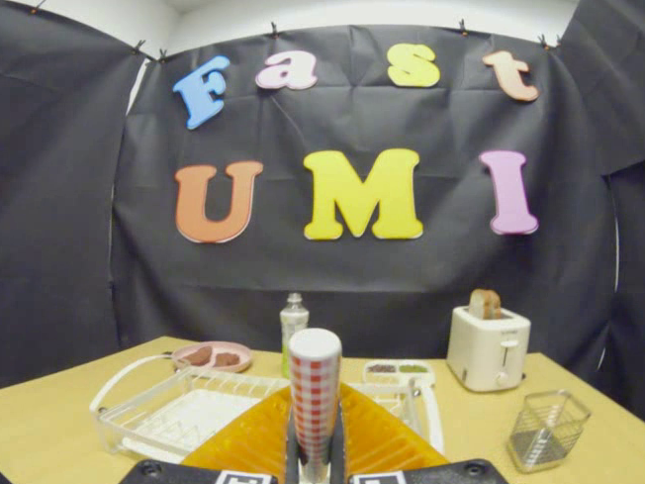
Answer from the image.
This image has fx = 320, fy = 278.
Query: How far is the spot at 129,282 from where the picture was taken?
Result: Somewhere near 96.7cm.
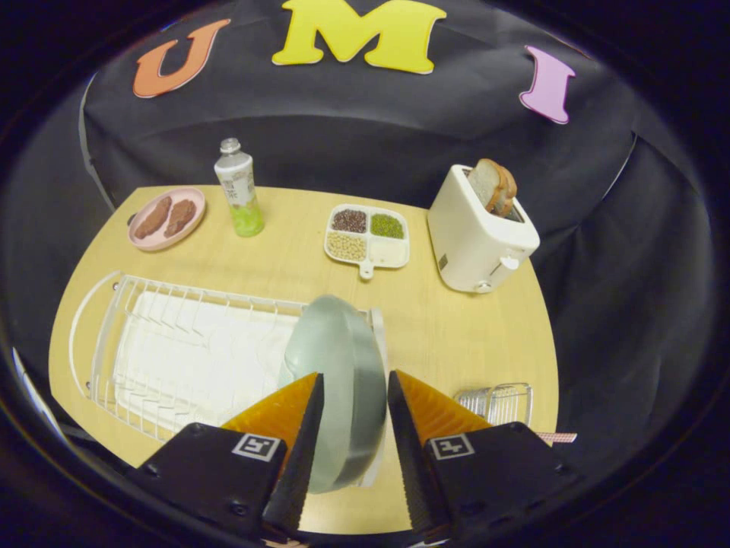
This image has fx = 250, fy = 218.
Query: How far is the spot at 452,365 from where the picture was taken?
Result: Somewhere near 35.1cm.
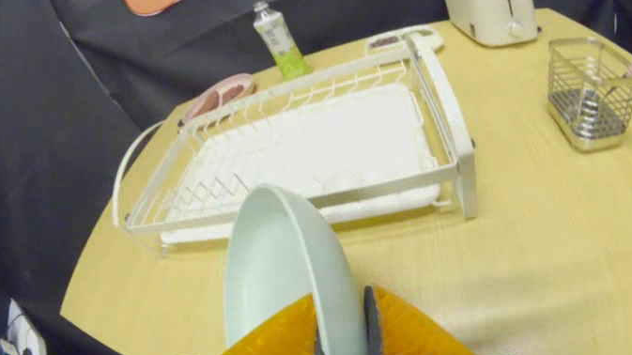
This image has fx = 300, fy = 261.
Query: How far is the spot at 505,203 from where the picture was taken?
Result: Somewhere near 23.6cm.
